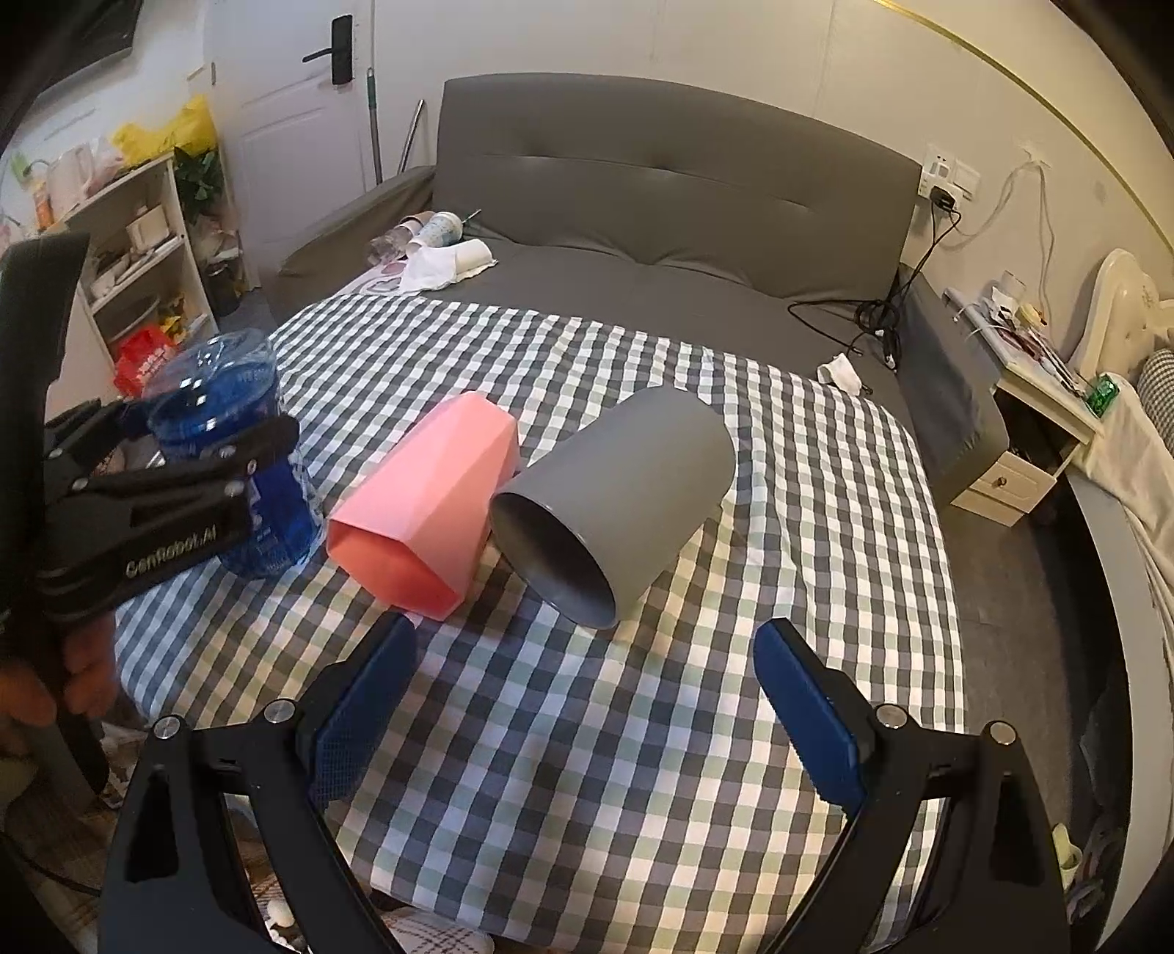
Q1. What's the physical length of the grey cup at (617, 500)?
A1. roughly 11.6 centimeters

Q2. Looking at this photo, is the grey sofa at (661, 221) or the grey-and-white checked cloth at (624, 734) farther from where the picture was taken?
A2. the grey sofa

Q3. Do you know how wide the grey cup at (617, 500) is?
A3. roughly 6.5 centimeters

Q4. Estimate how far the pink faceted cup at (426, 500) lies from the grey-and-white checked cloth at (624, 734) in the physical scene.
A4. roughly 12.2 centimeters

